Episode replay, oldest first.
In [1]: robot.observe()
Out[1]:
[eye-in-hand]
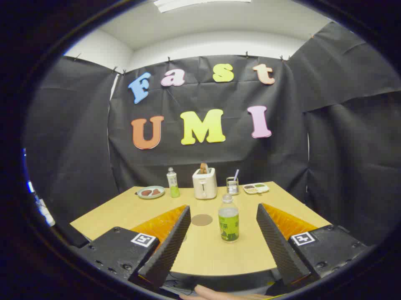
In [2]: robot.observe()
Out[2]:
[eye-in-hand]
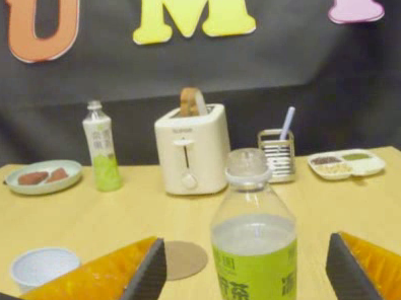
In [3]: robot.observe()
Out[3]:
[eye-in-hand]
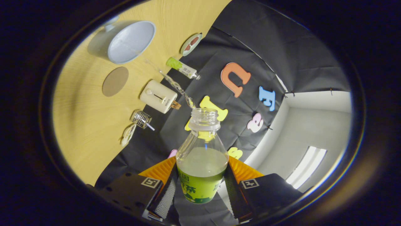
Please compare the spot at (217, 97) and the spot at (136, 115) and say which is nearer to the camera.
spot at (136, 115)

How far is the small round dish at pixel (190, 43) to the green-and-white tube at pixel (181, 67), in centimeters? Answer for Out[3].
26.8

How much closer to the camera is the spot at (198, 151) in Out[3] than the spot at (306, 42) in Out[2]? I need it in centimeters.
67.8

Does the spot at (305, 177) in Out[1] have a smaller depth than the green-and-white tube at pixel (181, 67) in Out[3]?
No

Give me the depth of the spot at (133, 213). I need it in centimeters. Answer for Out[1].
56.3

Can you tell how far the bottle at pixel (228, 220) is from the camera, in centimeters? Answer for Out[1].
32.3

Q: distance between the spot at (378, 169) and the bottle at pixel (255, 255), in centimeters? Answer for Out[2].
48.3

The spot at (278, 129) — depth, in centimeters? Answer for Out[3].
130.8

